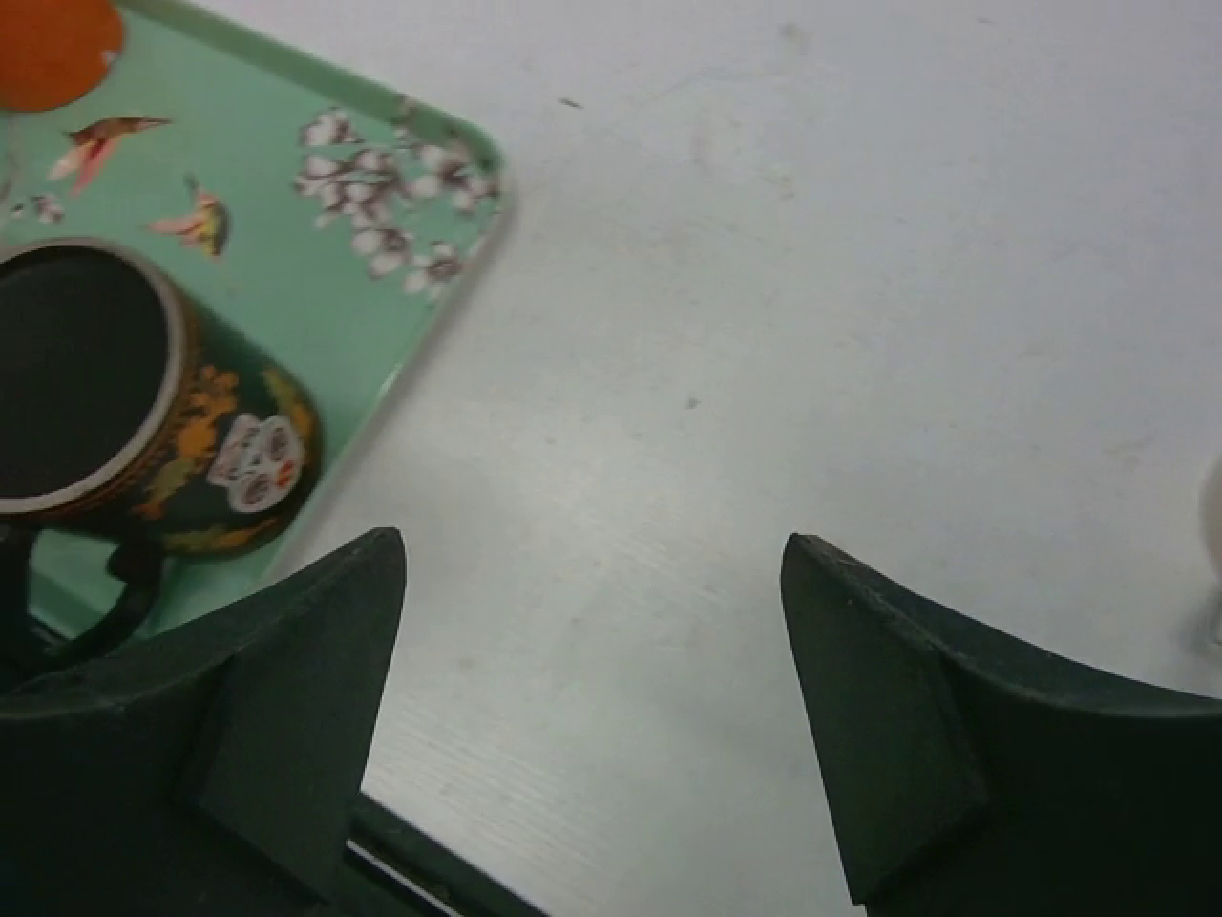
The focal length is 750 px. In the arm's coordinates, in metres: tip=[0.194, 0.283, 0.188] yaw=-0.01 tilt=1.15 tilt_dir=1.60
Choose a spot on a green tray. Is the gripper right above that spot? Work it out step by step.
Green tray: pixel (358, 195)
Spot straight below the gripper: (637, 617)
Error right in the picture: about -0.144 m
Error up in the picture: about 0.218 m
Picture right, in the arm's axes = (cos(yaw), sin(yaw)) = (cos(-0.01), sin(-0.01)) = (1.000, -0.010)
Picture up, in the arm's axes = (-sin(yaw), cos(yaw)) = (0.010, 1.000)
Move = error right * picture right + error up * picture up = -0.144 * (1.000, -0.010) + 0.218 * (0.010, 1.000) = (-0.142, 0.219) m
Goal = tip + move = (0.194, 0.283) + (-0.142, 0.219) = (0.052, 0.502) m
Distance to move = sqrt((-0.142)^2 + 0.219^2) = 0.261 m
Lined up (within 0.02 m)? 0.261 >= 0.02, so no
